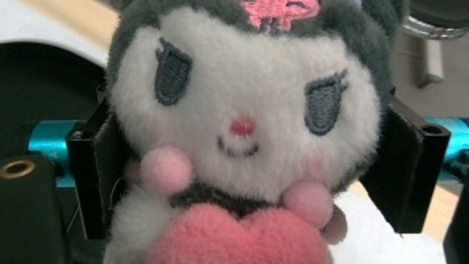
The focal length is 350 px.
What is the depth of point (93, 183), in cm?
7.9
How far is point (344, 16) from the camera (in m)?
0.075
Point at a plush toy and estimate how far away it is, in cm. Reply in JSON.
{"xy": [250, 82], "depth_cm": 7.1}
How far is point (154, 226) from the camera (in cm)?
7.3
